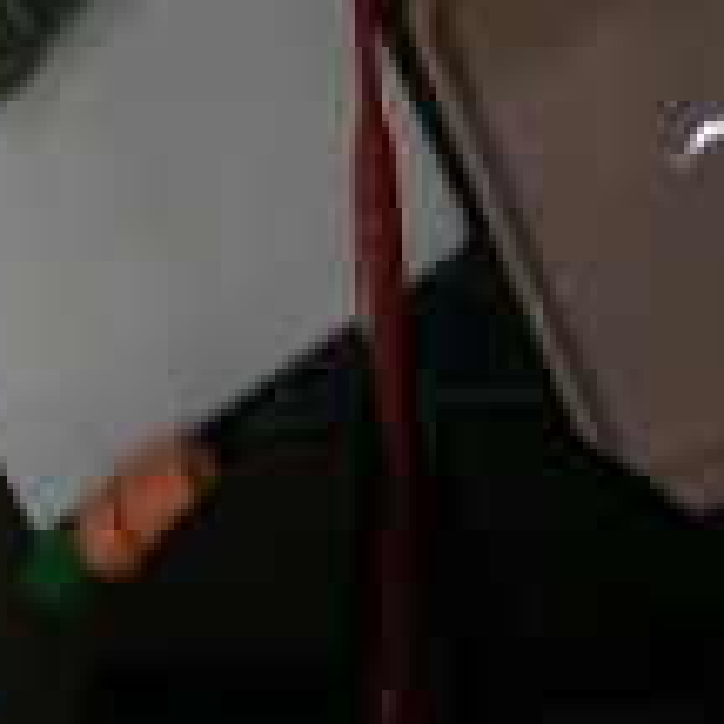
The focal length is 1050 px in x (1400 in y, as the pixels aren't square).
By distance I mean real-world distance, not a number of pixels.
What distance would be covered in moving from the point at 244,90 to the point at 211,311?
8.4cm

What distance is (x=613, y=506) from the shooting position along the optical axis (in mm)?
93

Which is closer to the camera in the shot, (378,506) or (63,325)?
(378,506)

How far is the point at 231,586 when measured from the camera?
8.6 cm

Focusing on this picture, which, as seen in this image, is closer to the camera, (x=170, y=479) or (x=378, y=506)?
(x=378, y=506)

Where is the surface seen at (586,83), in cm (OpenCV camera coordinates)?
(9.3, -8.6, 43.1)

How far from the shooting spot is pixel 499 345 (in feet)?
1.554

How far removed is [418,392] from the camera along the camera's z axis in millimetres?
120

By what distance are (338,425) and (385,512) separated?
1.3 cm

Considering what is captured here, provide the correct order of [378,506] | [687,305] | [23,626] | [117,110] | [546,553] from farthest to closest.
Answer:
[23,626]
[117,110]
[687,305]
[378,506]
[546,553]

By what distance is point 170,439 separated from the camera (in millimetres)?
523

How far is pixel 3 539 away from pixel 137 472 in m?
0.110

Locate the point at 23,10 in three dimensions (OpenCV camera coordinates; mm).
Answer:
(-146, -113, 440)

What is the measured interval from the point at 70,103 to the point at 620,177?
0.253 m

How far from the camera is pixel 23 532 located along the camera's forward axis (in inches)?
22.55

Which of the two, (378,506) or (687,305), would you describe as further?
(687,305)

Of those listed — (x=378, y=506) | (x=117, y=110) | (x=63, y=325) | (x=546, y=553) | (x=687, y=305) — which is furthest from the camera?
(x=63, y=325)

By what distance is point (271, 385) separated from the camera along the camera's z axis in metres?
0.507

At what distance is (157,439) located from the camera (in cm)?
53.3

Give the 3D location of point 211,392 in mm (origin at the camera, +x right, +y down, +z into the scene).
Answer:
(-74, 11, 516)

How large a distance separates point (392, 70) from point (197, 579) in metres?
0.377

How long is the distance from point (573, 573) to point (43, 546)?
0.512 meters

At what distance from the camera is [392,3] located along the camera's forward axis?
440mm
